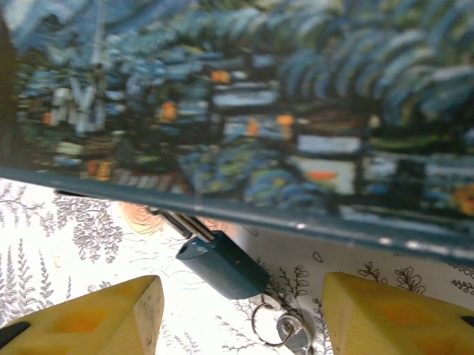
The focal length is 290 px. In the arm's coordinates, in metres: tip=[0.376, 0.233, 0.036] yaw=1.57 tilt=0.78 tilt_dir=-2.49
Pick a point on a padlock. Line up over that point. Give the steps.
Padlock: at (222, 263)
Where the gripper would land: (257, 281)
Gap right in the image ≈ -0.008 m
Gap up in the image ≈ 0.007 m
Image right, in the arm's axes = (cos(yaw), sin(yaw)) = (cos(1.57), sin(1.57)) = (0.001, 1.000)
Image up, in the arm's axes = (-sin(yaw), cos(yaw)) = (-1.000, 0.001)
Move = gap right · image right + gap up · image up = -0.008 · (0.001, 1.000) + 0.007 · (-1.000, 0.001) = (-0.007, -0.008) m
New position = tip + move = (0.376, 0.233) + (-0.007, -0.008) = (0.369, 0.225) m
Length of the move = √((-0.007)² + (-0.008)²) = 0.011 m
Lined up before the move (within 0.02 m)? 0.011 < 0.02, so yes
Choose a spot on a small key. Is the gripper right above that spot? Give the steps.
Small key: at (291, 335)
Where the gripper would land: (257, 281)
Gap right in the image ≈ 0.007 m
Gap up in the image ≈ -0.021 m
Image right, in the arm's axes = (cos(yaw), sin(yaw)) = (cos(1.57), sin(1.57)) = (0.001, 1.000)
Image up, in the arm's axes = (-sin(yaw), cos(yaw)) = (-1.000, 0.001)
Move = gap right · image right + gap up · image up = 0.007 · (0.001, 1.000) + (-0.021) · (-1.000, 0.001) = (0.021, 0.007) m
New position = tip + move = (0.376, 0.233) + (0.021, 0.007) = (0.397, 0.240) m
Length of the move = √(0.021² + 0.007²) = 0.022 m
Lined up (within 0.02 m)? 0.022 ≥ 0.02, so no
